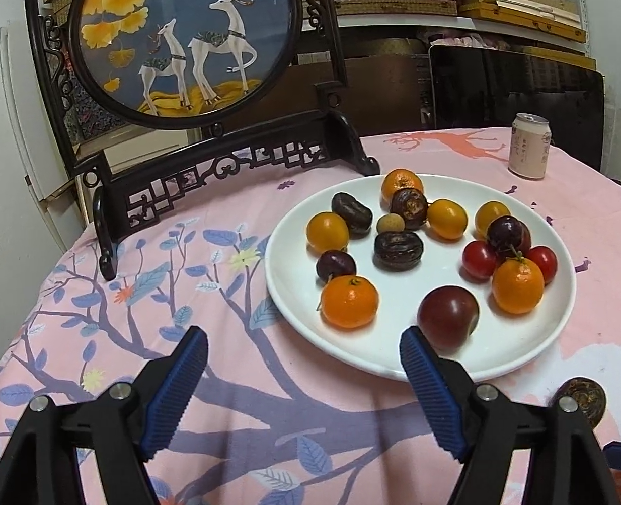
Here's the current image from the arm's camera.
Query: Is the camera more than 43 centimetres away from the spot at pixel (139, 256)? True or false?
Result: false
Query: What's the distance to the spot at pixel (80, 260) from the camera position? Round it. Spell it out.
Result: thirty-four centimetres
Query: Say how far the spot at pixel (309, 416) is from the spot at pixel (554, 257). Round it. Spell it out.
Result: twenty-one centimetres
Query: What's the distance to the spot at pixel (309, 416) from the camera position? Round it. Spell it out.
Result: sixteen centimetres
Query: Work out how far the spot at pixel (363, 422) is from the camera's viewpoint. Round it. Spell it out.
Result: sixteen centimetres
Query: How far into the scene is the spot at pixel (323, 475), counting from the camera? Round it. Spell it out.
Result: thirteen centimetres
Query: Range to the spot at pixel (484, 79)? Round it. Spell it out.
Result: eighty-eight centimetres
